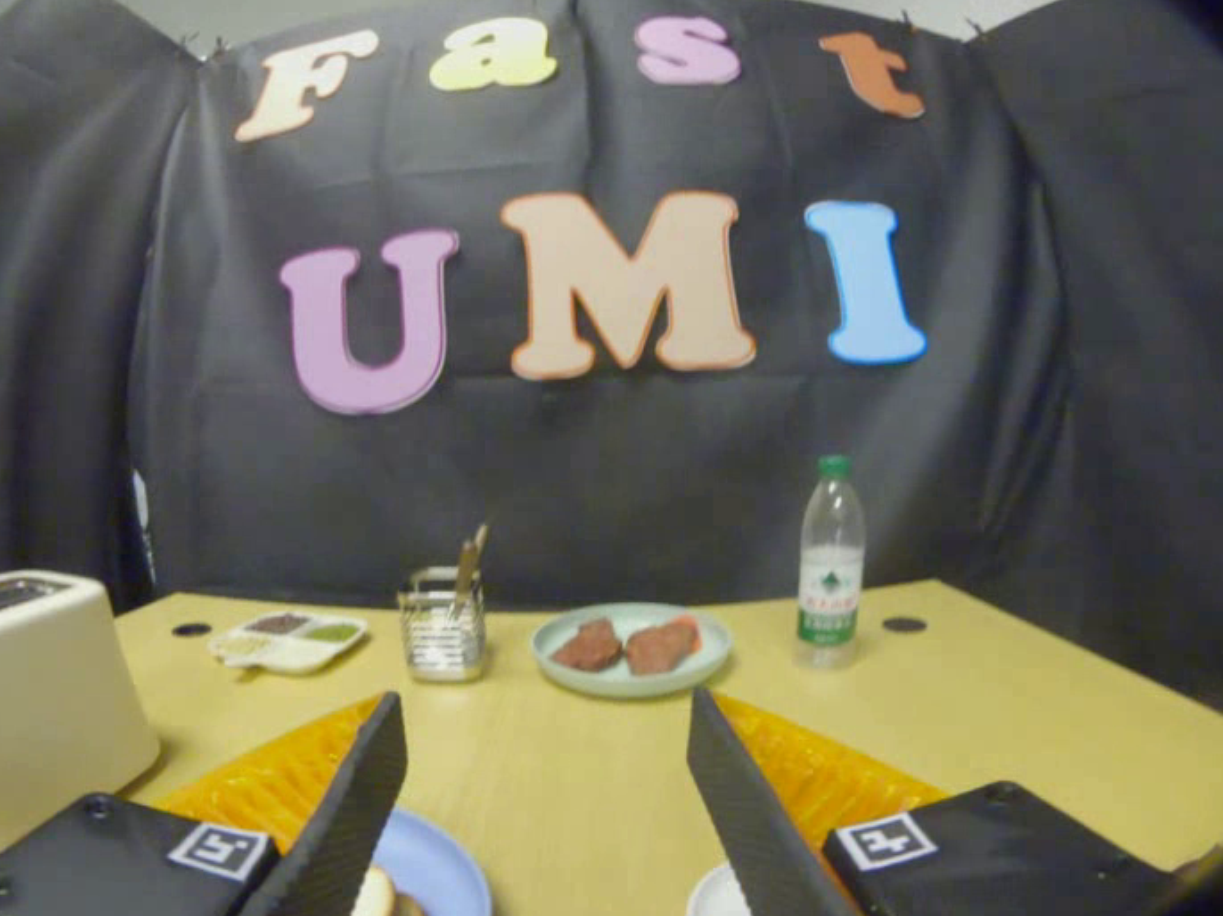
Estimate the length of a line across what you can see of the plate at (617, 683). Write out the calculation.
Actual span ~ 20.9 cm
Edge pixels: (533, 650), (730, 650)
Span in pixels = 730 - 533 = 197 px
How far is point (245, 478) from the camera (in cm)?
91.2
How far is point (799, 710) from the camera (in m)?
0.447
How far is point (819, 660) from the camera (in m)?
0.517
